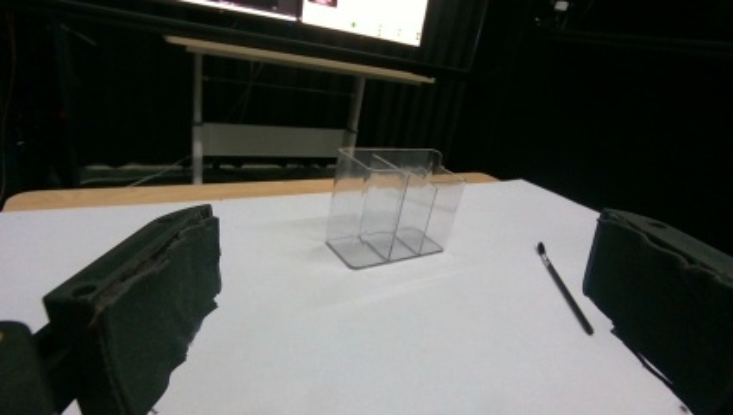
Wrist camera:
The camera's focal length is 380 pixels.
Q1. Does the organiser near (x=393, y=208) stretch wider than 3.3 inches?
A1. yes

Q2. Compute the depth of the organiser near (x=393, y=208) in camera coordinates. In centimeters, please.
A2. 35.0 centimeters or so.

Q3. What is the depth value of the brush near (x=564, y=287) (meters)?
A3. Roughly 0.390 meters from the viewpoint.

